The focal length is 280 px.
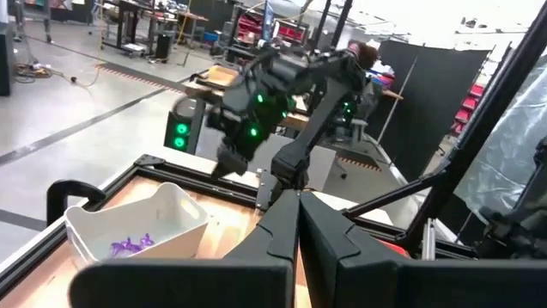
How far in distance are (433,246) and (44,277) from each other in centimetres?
77.2

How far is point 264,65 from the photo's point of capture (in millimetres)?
463

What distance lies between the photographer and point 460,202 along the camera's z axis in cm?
254.5

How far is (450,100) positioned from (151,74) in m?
4.448

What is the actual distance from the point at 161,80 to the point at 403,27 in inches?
155.25

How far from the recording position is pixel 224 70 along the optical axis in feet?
7.398

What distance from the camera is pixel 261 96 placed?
438 mm

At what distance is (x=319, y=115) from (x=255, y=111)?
0.839 feet

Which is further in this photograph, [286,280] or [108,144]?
[108,144]

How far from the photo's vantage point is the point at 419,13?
13.484 ft

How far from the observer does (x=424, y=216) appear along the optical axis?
2.259 feet

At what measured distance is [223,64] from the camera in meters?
2.896

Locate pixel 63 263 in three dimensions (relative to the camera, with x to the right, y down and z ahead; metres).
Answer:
(-0.326, 0.170, 0.426)

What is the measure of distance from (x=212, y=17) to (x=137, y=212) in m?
4.887

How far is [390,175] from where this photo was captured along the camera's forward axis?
3.680 meters

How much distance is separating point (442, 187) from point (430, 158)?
287.1cm

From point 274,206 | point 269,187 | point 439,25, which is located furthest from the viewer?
point 439,25

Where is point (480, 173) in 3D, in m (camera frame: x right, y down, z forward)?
(1.763, 0.165, 2.334)

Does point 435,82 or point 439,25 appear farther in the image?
point 439,25

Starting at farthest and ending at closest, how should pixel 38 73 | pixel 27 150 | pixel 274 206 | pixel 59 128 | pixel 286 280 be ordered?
pixel 38 73, pixel 59 128, pixel 27 150, pixel 274 206, pixel 286 280

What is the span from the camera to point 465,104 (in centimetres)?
300.8

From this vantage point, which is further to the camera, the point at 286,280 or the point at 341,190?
the point at 341,190

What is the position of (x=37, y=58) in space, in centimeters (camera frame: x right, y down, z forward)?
(-328.9, -133.4, 385.7)
